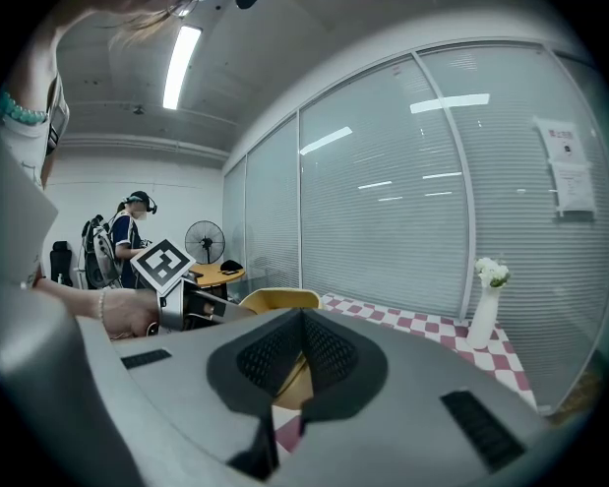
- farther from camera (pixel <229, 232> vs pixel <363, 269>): pixel <229, 232>
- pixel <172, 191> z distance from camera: 2.099 meters
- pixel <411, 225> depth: 0.651 meters
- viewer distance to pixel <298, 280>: 1.237 meters
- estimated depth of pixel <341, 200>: 0.926 meters
